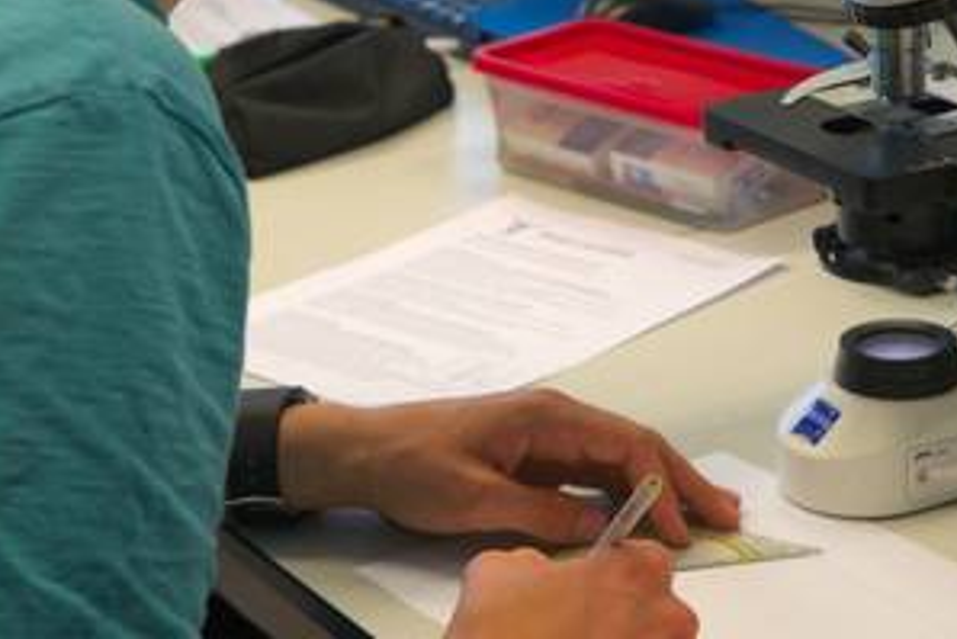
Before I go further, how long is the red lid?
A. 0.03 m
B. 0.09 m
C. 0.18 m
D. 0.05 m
C.
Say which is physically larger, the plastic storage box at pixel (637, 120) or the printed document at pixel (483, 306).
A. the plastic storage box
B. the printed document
B.
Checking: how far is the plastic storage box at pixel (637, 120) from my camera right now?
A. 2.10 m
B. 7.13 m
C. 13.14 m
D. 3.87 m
A.
